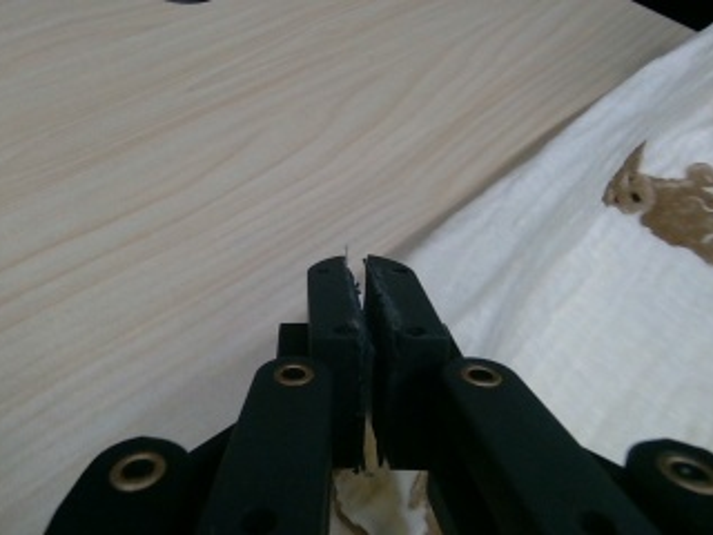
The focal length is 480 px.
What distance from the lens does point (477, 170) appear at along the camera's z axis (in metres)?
0.236

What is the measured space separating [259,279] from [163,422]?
2.43 inches

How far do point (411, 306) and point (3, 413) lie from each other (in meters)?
0.137

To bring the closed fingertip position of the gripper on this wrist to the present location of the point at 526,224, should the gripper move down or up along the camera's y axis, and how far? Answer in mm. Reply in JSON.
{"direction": "up", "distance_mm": 24}

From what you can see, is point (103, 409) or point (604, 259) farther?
point (604, 259)

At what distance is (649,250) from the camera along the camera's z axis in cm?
22.1

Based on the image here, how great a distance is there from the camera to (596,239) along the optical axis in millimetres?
219

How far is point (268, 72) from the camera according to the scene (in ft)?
0.847

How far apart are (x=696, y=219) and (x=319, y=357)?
0.227 meters

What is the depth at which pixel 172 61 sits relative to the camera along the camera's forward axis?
253 mm

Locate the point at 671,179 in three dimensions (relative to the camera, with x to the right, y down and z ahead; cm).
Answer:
(15.2, -4.3, 24.7)

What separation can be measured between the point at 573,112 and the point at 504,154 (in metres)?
0.062

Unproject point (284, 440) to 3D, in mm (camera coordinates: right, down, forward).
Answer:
(-9, 21, 59)

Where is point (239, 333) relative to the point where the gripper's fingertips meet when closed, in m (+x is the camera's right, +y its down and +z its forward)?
(-0.042, 0.017, 0.056)

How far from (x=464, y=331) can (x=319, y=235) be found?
69 millimetres

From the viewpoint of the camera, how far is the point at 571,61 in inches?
12.02

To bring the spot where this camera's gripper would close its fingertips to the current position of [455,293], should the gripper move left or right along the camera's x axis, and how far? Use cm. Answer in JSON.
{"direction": "right", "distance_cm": 3.6}

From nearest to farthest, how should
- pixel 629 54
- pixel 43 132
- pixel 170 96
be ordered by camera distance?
pixel 43 132
pixel 170 96
pixel 629 54

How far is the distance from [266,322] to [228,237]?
42mm

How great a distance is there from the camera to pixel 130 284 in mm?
173

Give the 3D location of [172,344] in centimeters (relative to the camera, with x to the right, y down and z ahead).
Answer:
(-6.4, 2.7, 16.3)

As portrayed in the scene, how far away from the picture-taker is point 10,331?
0.156 metres

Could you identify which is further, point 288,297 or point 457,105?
point 457,105

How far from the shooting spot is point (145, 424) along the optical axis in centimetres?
14.7

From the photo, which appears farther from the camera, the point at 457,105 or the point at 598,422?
the point at 457,105

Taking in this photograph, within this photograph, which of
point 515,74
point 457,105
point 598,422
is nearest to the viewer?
point 598,422

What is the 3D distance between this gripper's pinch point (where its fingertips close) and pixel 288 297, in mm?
73
